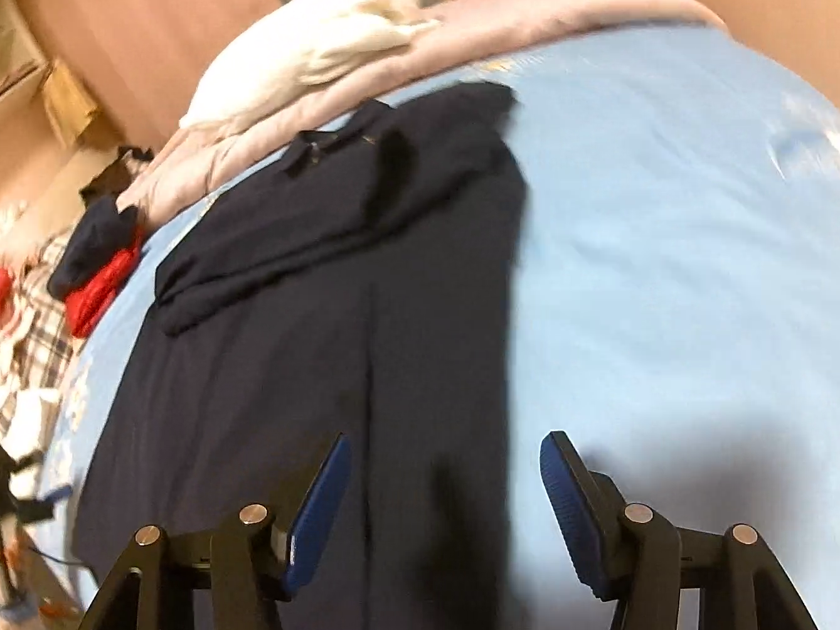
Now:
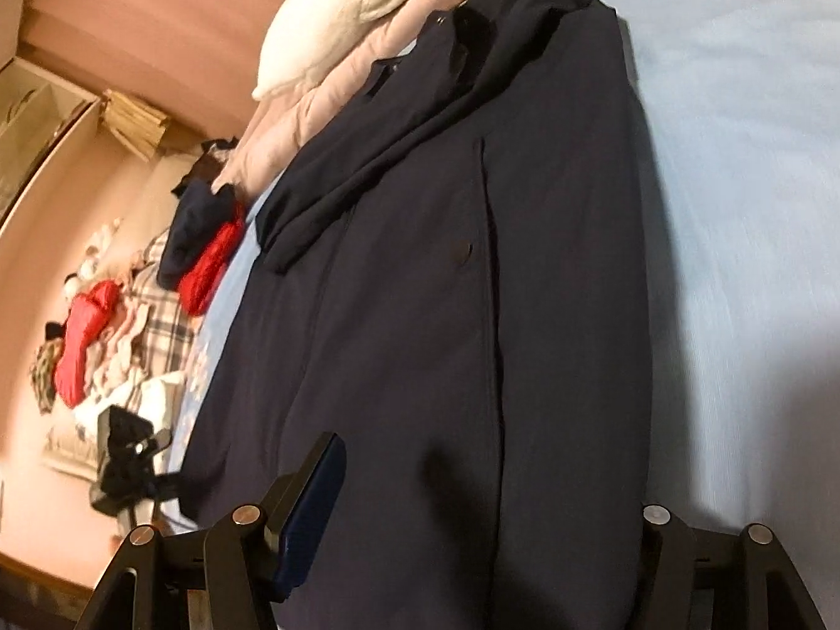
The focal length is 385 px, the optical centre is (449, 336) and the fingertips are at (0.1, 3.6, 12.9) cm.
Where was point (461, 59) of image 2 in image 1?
[373, 190]
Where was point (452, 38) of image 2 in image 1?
[373, 168]
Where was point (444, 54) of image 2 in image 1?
[363, 180]
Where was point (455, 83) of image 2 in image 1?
[364, 220]
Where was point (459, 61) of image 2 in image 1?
[371, 192]
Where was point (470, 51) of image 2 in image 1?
[387, 176]
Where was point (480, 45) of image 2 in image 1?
[400, 173]
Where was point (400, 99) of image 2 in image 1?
[315, 205]
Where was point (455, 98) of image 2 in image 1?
[364, 230]
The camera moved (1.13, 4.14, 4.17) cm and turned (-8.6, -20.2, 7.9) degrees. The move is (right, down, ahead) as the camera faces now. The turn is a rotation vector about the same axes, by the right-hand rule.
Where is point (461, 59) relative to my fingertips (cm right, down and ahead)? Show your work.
Match in image 1: (373, 190)
Lens distortion: too large to triangulate
Estimated depth ≈ 21.3 cm
Right of the camera ≈ 0.8 cm
Down from the camera ≈ -18.8 cm
From the fingertips = (right, down, depth) - fingertips = (0.8, -18.8, 21.3) - (0.1, 3.6, 12.9) = (0.7, -22.4, 8.4) cm
Between the fingers? no
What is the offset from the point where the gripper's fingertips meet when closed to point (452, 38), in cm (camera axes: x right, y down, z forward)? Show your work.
Match in image 1: (373, 168)
Lens distortion: too large to triangulate
Estimated depth ≈ 21.0 cm
Right of the camera ≈ 0.2 cm
Down from the camera ≈ -20.8 cm
From the fingertips = (right, down, depth) - fingertips = (0.2, -20.8, 21.0) - (0.1, 3.6, 12.9) = (0.1, -24.4, 8.1) cm
Between the fingers? no
